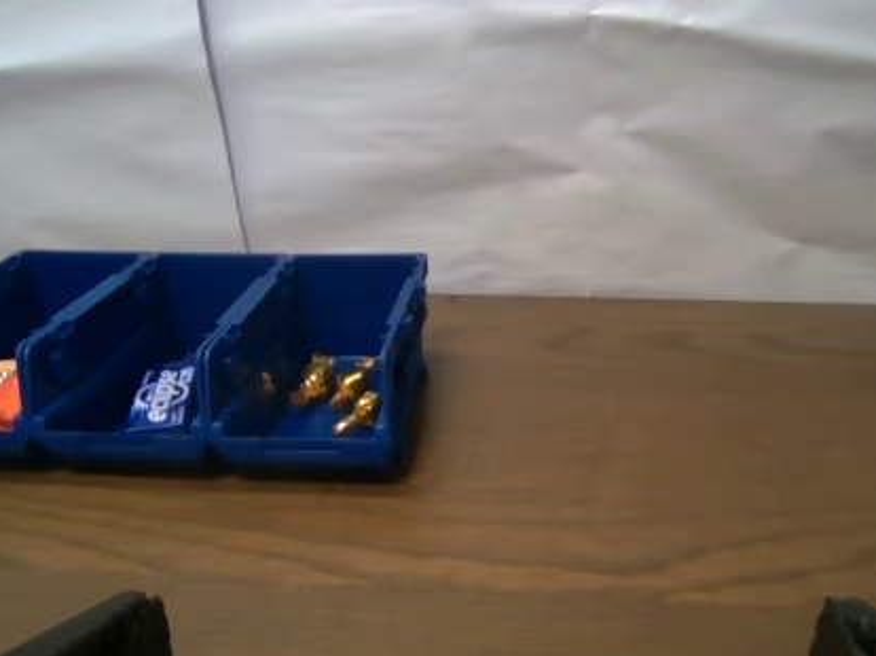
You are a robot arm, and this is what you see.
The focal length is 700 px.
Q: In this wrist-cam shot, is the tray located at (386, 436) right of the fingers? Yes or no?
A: No.
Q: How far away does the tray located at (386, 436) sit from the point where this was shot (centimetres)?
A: Roughly 37.2 cm from the viewpoint.
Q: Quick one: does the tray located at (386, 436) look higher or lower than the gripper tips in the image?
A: The tray located at (386, 436) is higher in the image.
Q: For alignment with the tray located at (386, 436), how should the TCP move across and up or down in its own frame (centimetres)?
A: Move the gripper 6.5 cm left and 12.6 cm down.
